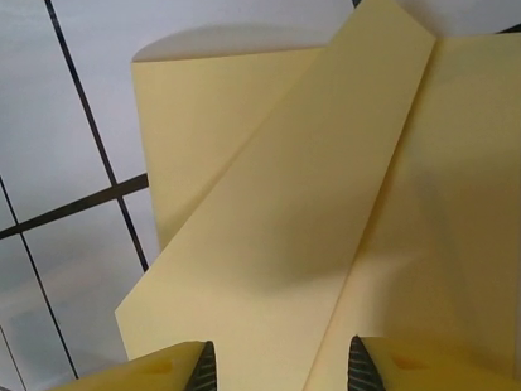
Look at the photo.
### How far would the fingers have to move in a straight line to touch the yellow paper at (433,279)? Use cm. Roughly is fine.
Approx. 3 cm

